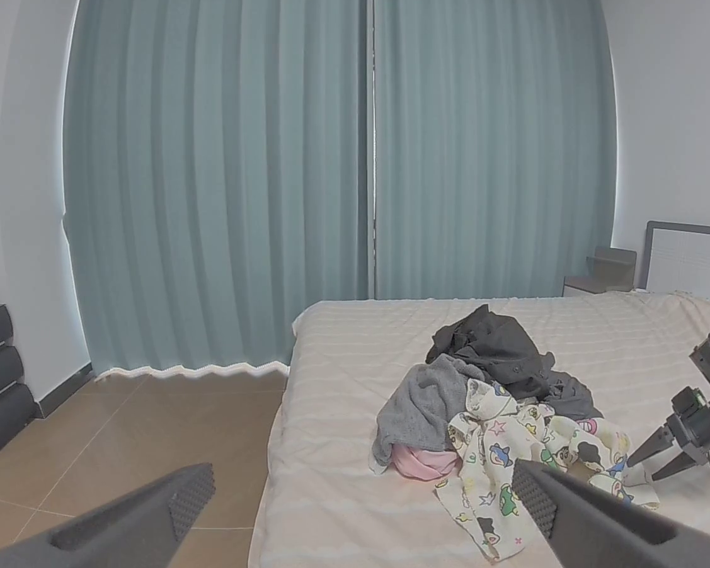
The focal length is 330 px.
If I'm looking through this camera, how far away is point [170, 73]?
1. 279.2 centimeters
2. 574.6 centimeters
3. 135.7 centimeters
3. 135.7 centimeters

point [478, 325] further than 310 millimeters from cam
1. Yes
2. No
1. Yes

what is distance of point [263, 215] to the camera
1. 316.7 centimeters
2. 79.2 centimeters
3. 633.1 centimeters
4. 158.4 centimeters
4. 158.4 centimeters

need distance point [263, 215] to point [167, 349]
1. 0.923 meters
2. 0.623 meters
1. 0.923 meters

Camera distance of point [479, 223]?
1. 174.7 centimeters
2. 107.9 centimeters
1. 174.7 centimeters

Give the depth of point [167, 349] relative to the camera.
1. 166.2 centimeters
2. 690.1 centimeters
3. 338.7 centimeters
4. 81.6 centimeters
1. 166.2 centimeters

